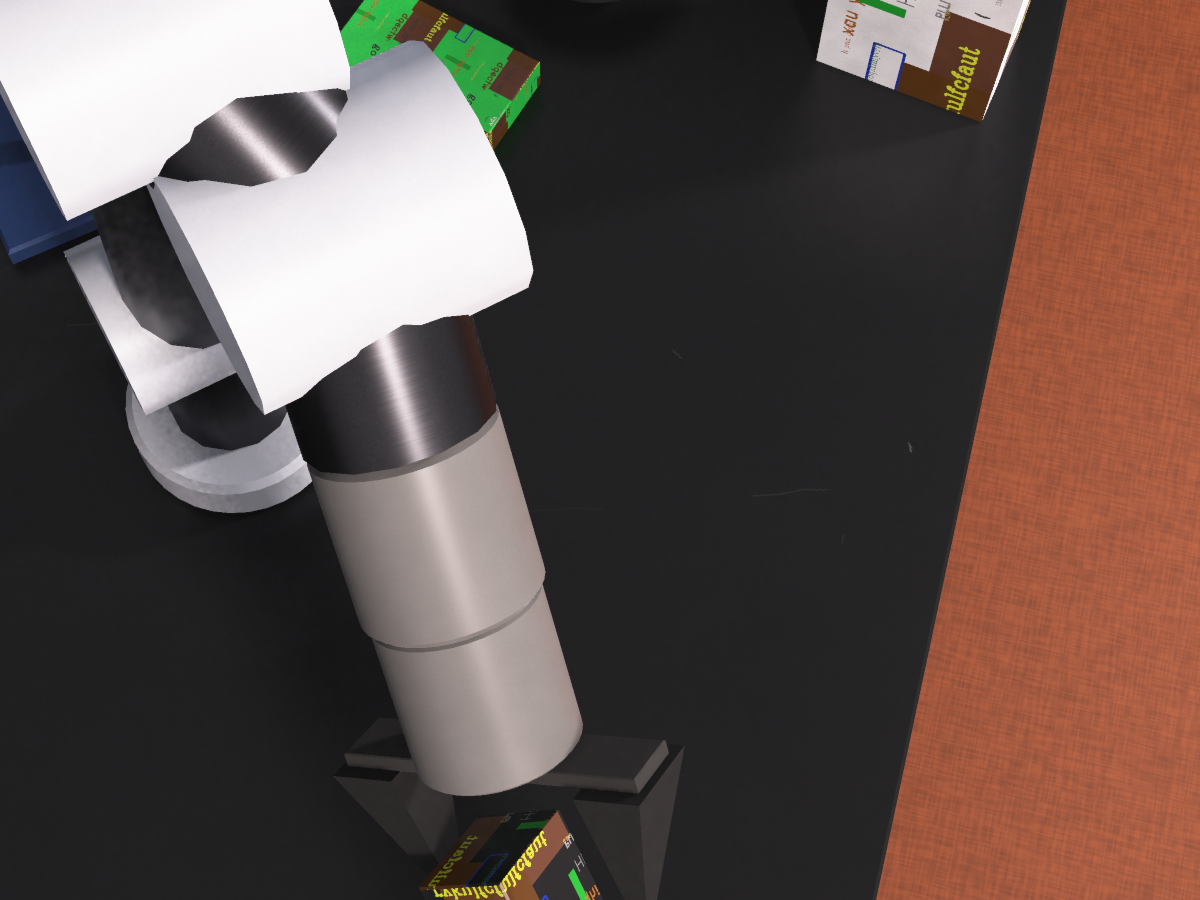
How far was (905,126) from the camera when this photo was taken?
1.23 meters

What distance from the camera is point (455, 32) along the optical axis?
1222 mm

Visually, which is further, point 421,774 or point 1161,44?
point 1161,44

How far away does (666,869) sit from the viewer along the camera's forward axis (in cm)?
106.7

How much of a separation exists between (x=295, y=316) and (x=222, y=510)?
522 mm

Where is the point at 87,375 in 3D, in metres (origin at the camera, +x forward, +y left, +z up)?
(1.164, 0.280, 0.041)

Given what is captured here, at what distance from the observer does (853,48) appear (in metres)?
1.22

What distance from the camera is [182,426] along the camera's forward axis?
1.10m

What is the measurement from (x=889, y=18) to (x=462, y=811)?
0.49m

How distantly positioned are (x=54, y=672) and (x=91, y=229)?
255mm

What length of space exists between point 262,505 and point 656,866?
455mm

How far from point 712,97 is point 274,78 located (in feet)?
2.14

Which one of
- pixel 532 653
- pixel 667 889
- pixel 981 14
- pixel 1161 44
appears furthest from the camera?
pixel 1161 44

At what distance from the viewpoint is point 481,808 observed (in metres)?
1.08

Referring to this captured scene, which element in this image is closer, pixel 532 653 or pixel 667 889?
pixel 532 653

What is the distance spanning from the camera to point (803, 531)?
113.6 centimetres

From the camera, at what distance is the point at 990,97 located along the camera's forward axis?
1212 millimetres

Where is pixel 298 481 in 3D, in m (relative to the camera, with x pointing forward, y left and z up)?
(1.124, 0.159, -0.017)

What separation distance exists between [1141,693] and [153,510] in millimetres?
1066

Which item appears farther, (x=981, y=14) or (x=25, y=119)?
(x=981, y=14)

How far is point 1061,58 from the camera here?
7.050 ft

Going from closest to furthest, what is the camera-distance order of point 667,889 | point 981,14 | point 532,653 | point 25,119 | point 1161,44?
point 25,119 < point 532,653 < point 667,889 < point 981,14 < point 1161,44

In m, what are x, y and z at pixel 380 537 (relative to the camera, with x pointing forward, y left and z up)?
(0.672, 0.069, -0.028)
